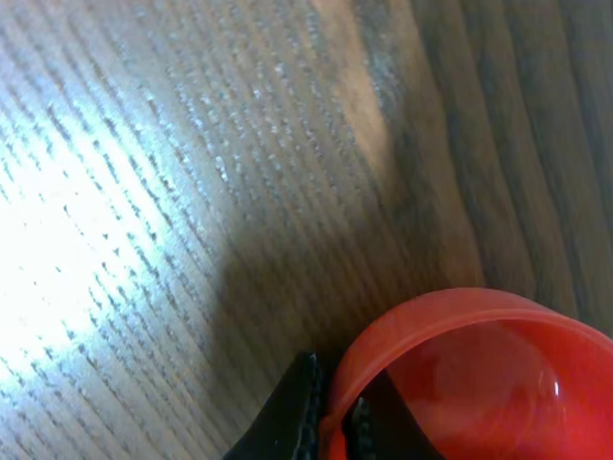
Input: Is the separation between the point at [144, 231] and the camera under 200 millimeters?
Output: Yes
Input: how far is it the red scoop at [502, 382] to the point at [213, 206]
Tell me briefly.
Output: About 81 millimeters, straight-line.
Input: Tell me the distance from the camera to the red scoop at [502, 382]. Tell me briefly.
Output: It's about 99 millimeters away.
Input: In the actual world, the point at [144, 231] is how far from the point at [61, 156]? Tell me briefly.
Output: Roughly 20 millimeters in a straight line.
